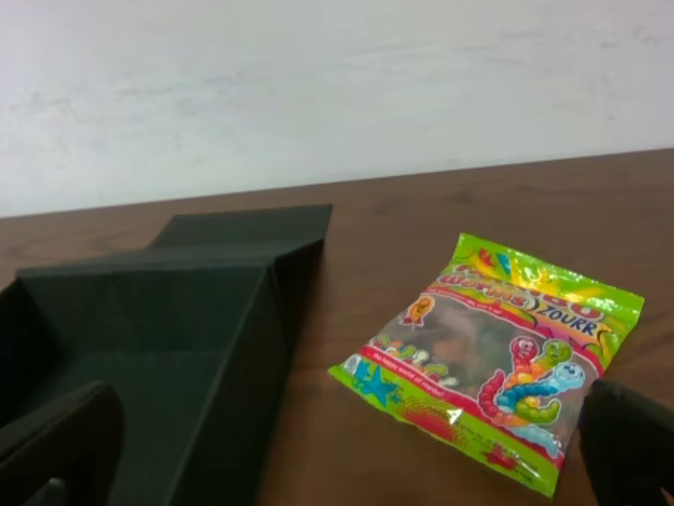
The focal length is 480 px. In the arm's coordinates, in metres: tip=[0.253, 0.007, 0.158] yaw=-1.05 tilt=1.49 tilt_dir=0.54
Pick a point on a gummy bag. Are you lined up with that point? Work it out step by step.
Gummy bag: pixel (478, 367)
Spot straight below the gripper: below the picture
Error right in the picture ≈ 0.058 m
Error up in the picture ≈ 0.150 m
Picture right, in the arm's axes = (cos(yaw), sin(yaw)) = (cos(-1.05), sin(-1.05)) = (0.498, -0.867)
Picture up, in the arm's axes = (-sin(yaw), cos(yaw)) = (0.867, 0.498)
Move = error right × picture right + error up × picture up = 0.058 × (0.498, -0.867) + 0.150 × (0.867, 0.498) = (0.159, 0.024) m
New position = tip + move = (0.253, 0.007) + (0.159, 0.024) = (0.412, 0.031) m
Length of the move = √(0.159² + 0.024²) = 0.161 m
Lined up (within 0.02 m)? 0.161 ≥ 0.02, so no
